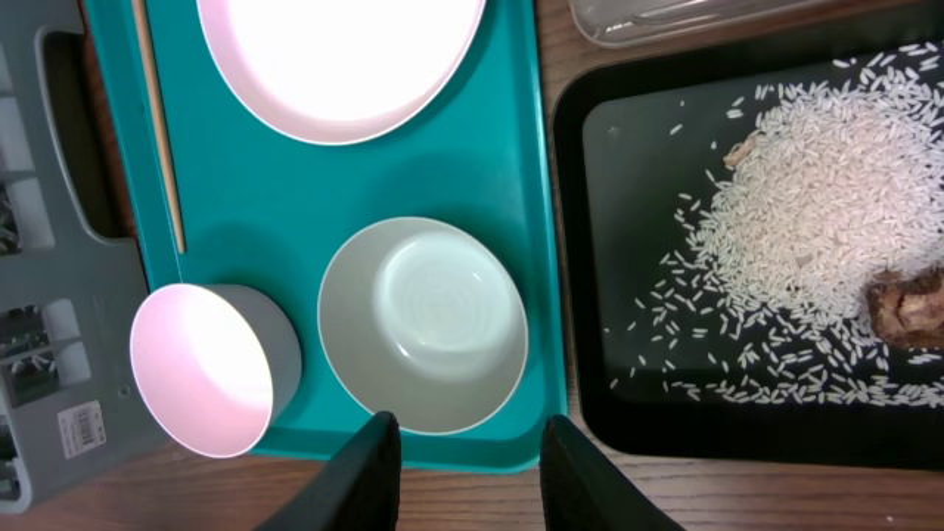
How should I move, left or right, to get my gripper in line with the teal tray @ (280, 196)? left
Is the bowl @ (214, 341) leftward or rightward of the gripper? left
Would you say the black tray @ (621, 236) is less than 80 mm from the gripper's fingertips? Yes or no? No.
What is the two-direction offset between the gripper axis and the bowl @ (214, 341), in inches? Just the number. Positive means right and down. -7.4, 5.0
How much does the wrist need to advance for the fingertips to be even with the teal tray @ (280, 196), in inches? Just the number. 9.5
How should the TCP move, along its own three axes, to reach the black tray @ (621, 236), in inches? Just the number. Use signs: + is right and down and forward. 3.2, 0.9, 6.7
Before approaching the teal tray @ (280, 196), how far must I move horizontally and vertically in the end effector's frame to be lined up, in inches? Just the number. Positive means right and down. -5.0, 0.9
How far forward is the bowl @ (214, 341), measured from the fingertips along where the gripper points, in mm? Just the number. 223
